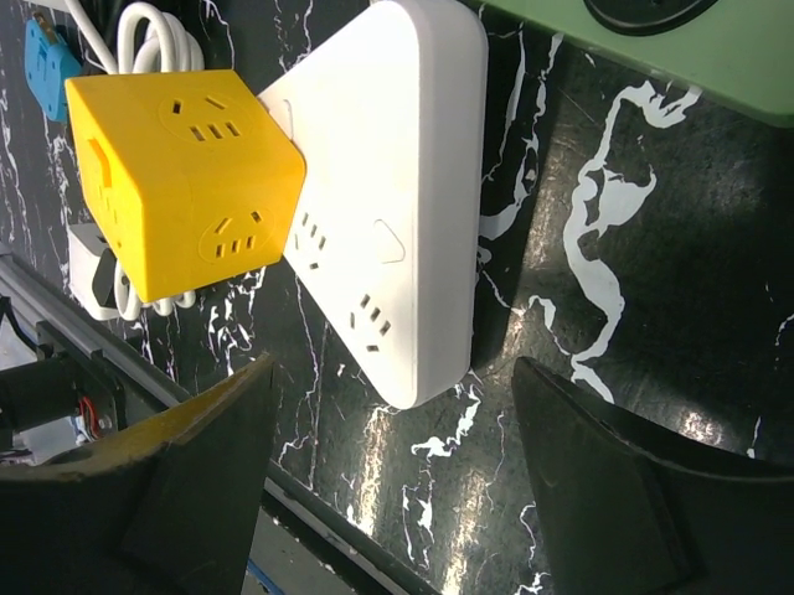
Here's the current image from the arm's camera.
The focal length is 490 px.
Operator: If the wrist camera rolled 180 degrees about its lens axis, on which side of the yellow plug would the white power strip at [381, 110] appear, left or right?
Robot: left
Operator: With depth measured from the camera, does `depth(the green power strip at [735, 52]) < depth(the yellow plug)` hold?
Robot: yes
Operator: After giving the photo a quarter turn to the left, is the gripper above or below the yellow plug?
Robot: above
Operator: From the camera's perspective, is 'to the left of the white power strip at [381, 110]' a wrong description of where the green power strip at [735, 52] is?
Robot: yes
Operator: Were the green power strip at [735, 52] dragged directly away from the gripper, would it drift right or left in this view?
Robot: right
